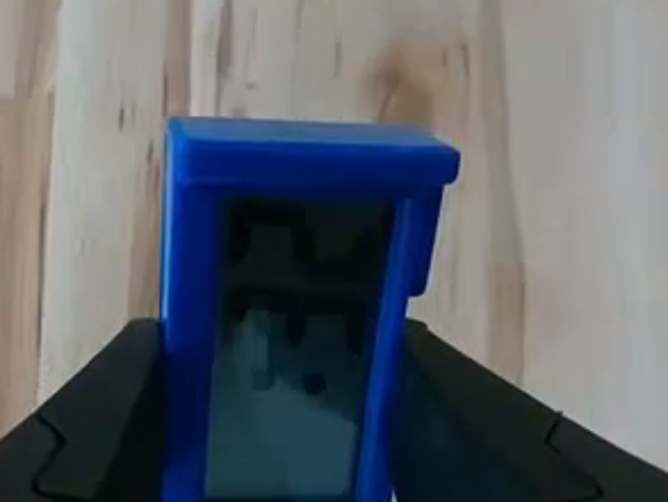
Looking at this photo, is the spot at (484,491) or the spot at (500,306) farther from where the picture was taken? Answer: The spot at (500,306)
Let me check the distance from the spot at (514,69) to the spot at (400,94). Answer: 3.4 cm
Has the spot at (119,480) got more than 4 cm of space between it and the camera? Answer: Yes
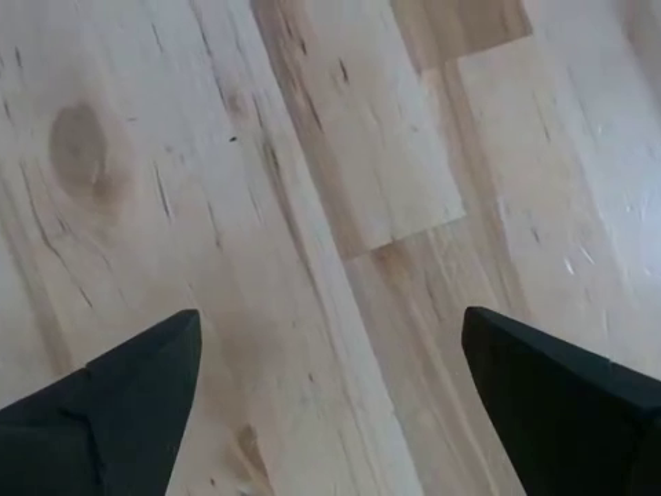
Looking at this photo, is the spot at (138,339) or the spot at (314,390) farther from where the picture was taken? Answer: The spot at (314,390)
Let me check the distance from the spot at (302,90) to the spot at (33,102). Answer: 8.4 cm
Has the spot at (417,434) got more than 30 cm of space between it and the camera? Answer: No
